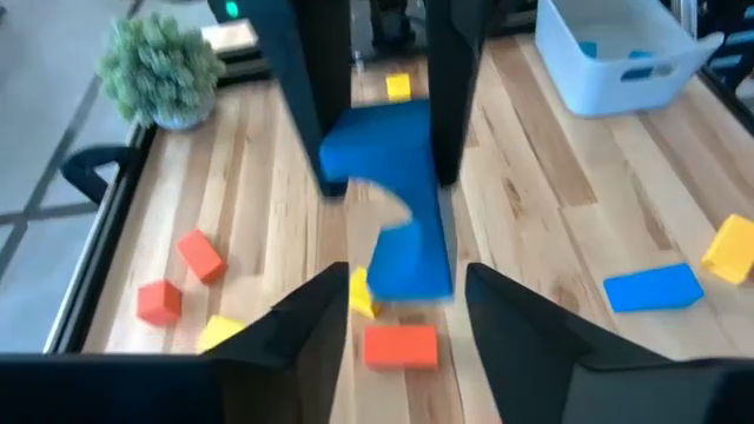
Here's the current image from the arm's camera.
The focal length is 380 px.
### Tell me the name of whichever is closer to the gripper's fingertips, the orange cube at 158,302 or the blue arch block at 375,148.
the blue arch block

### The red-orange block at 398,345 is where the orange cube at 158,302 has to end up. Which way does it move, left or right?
right

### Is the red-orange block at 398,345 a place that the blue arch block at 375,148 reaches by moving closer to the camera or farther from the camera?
farther

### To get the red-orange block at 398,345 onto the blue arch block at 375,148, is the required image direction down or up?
up

